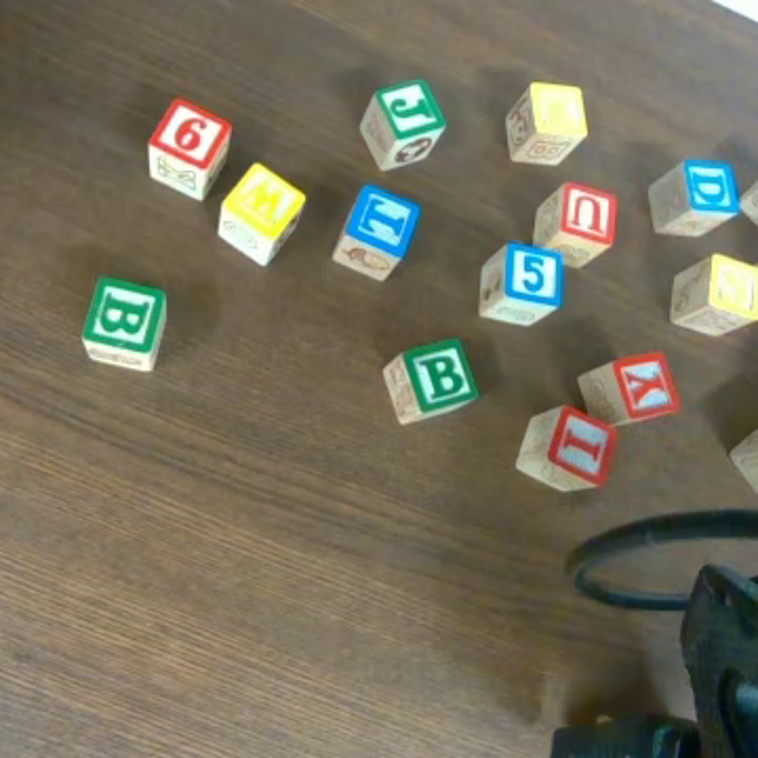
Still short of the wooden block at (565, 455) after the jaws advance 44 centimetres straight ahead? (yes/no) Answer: No
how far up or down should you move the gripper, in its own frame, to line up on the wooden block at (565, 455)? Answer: 10.0 centimetres down
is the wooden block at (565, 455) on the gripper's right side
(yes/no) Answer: Yes
